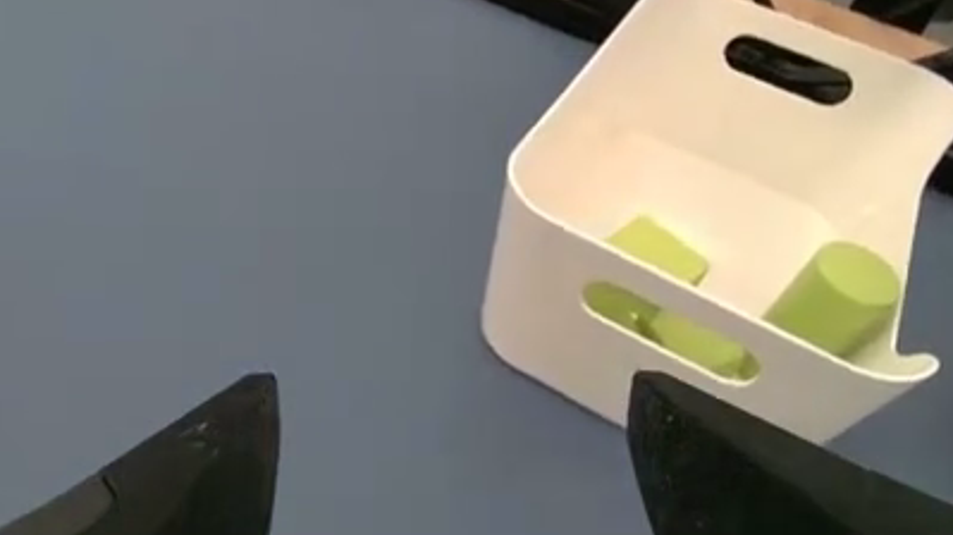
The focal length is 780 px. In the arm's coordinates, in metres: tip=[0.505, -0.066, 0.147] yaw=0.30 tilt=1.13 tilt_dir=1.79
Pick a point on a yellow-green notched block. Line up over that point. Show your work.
Yellow-green notched block: at (837, 306)
Going straight down, the gripper lands: below the picture
Gap right in the picture: about 0.156 m
Gap up in the picture: about 0.110 m
Picture right, in the arm's axes = (cos(yaw), sin(yaw)) = (cos(0.30), sin(0.30)) = (0.955, 0.296)
Picture up, in the arm's axes = (-sin(yaw), cos(yaw)) = (-0.296, 0.955)
Move = gap right * picture right + gap up * picture up = 0.156 * (0.955, 0.296) + 0.110 * (-0.296, 0.955) = (0.116, 0.151) m
New position = tip + move = (0.505, -0.066) + (0.116, 0.151) = (0.621, 0.085) m
Length of the move = sqrt(0.116^2 + 0.151^2) = 0.190 m
Lined up before moving (within 0.02 m)? 0.190 >= 0.02, so no
